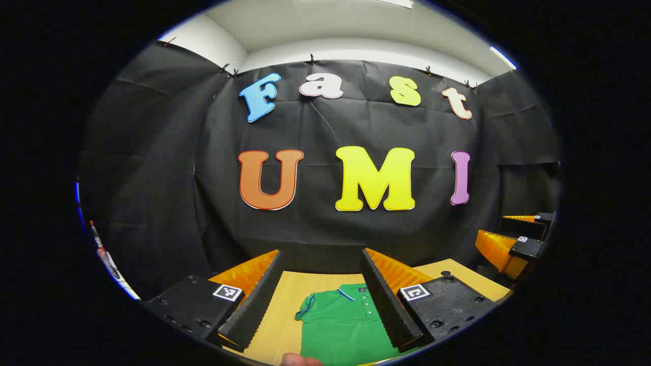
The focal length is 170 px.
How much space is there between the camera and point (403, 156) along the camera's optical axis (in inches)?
23.58

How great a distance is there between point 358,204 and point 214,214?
0.634 metres

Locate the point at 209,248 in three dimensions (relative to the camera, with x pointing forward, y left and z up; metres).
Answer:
(0.601, 0.573, -0.352)

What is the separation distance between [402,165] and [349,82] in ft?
1.703

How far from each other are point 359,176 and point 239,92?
0.809m

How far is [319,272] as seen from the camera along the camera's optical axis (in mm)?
610

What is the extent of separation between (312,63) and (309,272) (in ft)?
3.916

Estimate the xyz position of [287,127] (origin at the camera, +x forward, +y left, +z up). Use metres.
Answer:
(0.647, 0.162, 0.286)

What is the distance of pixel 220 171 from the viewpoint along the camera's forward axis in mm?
615

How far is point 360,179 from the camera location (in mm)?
609

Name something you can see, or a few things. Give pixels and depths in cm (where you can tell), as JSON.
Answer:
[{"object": "table", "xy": [284, 305], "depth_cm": 37.3}, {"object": "green shirt", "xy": [346, 325]}, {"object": "black cloth wall", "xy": [325, 234], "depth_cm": 61.2}, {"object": "person", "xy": [300, 360]}]

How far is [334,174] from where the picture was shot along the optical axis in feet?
2.040

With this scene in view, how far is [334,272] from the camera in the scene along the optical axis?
60.8 cm

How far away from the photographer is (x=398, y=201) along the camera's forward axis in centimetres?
59.6

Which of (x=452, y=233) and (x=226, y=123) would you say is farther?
(x=226, y=123)

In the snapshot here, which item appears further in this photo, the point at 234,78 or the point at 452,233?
the point at 234,78

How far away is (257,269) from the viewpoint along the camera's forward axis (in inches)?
4.04
